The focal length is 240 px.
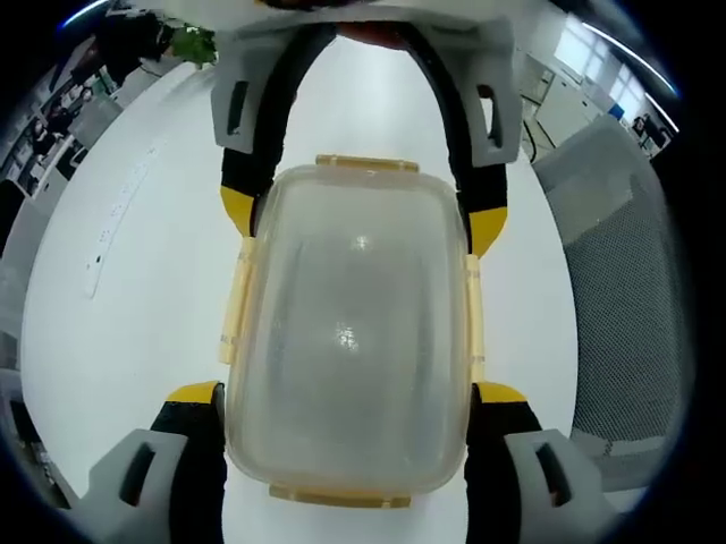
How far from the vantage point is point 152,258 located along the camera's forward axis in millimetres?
183

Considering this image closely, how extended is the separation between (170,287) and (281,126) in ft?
0.58

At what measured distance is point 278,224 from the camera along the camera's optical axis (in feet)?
0.45

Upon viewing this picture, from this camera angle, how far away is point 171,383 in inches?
5.57

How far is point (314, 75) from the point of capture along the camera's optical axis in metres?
0.32

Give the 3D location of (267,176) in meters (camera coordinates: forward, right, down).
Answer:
(0.111, -0.047, -0.051)

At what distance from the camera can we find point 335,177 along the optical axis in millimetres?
142

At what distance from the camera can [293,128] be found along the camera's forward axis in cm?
25.0

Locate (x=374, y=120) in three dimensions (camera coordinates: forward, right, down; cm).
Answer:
(26.0, 2.2, -19.5)

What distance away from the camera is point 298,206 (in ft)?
0.46

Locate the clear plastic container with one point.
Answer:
(352,329)

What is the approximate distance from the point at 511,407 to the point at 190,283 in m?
0.24

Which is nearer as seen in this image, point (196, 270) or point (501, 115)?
point (501, 115)

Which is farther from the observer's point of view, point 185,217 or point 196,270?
point 185,217

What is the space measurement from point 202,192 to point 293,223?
16.4 cm

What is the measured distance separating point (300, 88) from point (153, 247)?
12.62 inches

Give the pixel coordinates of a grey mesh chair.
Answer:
[613,283]

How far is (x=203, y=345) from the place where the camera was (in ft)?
0.51

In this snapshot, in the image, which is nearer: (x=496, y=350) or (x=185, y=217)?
(x=496, y=350)

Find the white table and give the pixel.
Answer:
[125,306]
